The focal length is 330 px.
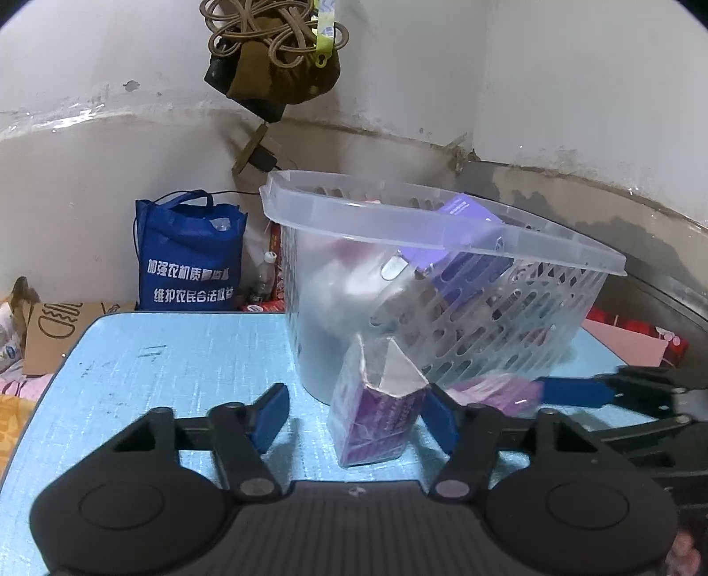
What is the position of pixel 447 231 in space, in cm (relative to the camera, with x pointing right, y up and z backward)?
(4.2, 3.7, -14.1)

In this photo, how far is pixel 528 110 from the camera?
0.929 metres

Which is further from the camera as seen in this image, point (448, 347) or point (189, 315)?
point (189, 315)

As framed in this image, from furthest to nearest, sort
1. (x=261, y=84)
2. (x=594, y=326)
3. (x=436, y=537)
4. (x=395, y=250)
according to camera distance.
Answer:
(x=594, y=326) → (x=261, y=84) → (x=395, y=250) → (x=436, y=537)

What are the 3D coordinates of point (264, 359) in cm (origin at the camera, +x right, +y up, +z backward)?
(-6.7, -3.4, -24.5)

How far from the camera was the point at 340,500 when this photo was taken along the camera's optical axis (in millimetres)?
57

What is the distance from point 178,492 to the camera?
53 millimetres

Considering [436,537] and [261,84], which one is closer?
[436,537]

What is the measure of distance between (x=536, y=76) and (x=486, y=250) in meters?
1.269

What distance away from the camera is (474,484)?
6.0cm

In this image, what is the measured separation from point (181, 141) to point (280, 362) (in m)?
0.690

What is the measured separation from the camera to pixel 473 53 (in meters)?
0.947

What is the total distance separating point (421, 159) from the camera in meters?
1.063

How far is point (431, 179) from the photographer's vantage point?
1.132 meters

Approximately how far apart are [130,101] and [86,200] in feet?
0.826

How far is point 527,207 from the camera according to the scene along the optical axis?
1.031m

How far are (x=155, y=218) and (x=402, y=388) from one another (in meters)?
0.682

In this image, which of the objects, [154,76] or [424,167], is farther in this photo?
[424,167]

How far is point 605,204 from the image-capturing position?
78.8 cm

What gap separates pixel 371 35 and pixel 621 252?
101.9 cm

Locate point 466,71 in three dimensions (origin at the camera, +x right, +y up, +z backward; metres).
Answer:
(0.443, 0.950, -0.975)

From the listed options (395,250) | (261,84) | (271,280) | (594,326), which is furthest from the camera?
(271,280)

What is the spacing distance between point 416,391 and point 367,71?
3.338 feet
